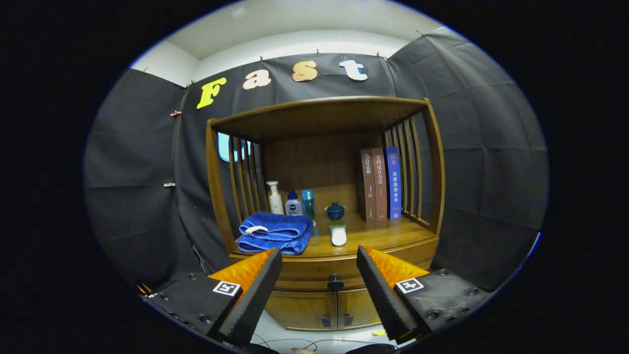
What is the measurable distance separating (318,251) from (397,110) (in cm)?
45.1

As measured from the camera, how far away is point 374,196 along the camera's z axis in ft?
1.613

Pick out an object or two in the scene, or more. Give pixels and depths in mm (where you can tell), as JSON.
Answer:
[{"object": "lid", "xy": [335, 208], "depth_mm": 565}, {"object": "small white tube", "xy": [338, 235], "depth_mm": 392}, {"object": "pale floor", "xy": [315, 337]}, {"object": "small dark round knob", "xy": [336, 283], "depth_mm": 290}, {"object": "tabletop", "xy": [383, 236], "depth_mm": 381}, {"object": "tall blue see-through bottle", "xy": [308, 203]}]

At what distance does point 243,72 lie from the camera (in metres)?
0.924

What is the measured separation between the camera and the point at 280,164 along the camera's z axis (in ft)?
2.257

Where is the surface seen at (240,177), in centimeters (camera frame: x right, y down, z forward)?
(-24.6, -2.3, 46.9)

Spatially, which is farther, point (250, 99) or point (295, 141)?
point (250, 99)

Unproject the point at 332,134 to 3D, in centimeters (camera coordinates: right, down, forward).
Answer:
(6.3, -23.7, 64.9)

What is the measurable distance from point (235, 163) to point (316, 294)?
0.503m

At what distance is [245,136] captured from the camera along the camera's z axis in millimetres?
483

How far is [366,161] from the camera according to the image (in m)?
0.488

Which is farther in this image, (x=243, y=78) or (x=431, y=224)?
(x=243, y=78)

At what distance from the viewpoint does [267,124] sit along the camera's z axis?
1.330 feet

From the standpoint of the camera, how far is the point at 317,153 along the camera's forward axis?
2.202 feet

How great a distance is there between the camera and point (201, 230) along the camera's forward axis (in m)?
1.032

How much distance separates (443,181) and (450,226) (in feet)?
2.253

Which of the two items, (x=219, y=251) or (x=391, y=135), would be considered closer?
(x=391, y=135)

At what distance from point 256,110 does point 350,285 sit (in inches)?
20.37
